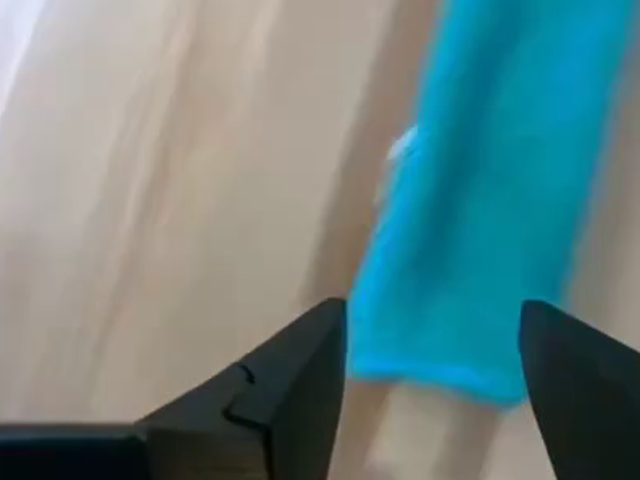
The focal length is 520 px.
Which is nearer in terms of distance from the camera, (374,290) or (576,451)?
(576,451)

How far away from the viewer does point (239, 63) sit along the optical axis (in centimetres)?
21.5

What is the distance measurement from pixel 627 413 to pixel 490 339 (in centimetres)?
13.1

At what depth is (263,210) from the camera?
0.211 metres

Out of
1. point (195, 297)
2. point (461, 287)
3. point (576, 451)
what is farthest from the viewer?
point (195, 297)

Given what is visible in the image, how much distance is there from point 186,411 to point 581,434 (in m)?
0.056

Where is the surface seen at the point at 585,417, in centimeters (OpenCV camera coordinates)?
(3.9, 2.6, 7.1)

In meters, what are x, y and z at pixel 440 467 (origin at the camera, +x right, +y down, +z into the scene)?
(0.047, 0.088, 0.197)

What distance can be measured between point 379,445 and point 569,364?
13.9cm

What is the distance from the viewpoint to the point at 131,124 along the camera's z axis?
22.0cm

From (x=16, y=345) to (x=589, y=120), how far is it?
0.241m

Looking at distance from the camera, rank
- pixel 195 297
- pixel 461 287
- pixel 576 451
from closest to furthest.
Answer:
pixel 576 451
pixel 461 287
pixel 195 297

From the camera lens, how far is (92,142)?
0.727ft

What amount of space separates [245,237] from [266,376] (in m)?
0.143

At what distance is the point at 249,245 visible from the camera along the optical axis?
21.1 cm

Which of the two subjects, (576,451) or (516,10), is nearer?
(576,451)

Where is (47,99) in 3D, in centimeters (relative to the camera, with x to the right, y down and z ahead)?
(-10.8, -5.7, 22.5)

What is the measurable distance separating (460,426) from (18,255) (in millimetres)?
186

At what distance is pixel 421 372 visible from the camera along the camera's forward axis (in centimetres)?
19.3

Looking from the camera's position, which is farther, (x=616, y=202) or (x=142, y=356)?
(x=142, y=356)

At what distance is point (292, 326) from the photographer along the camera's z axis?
0.090 metres

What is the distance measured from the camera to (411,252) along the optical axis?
19.2cm

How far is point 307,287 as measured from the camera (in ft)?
0.680
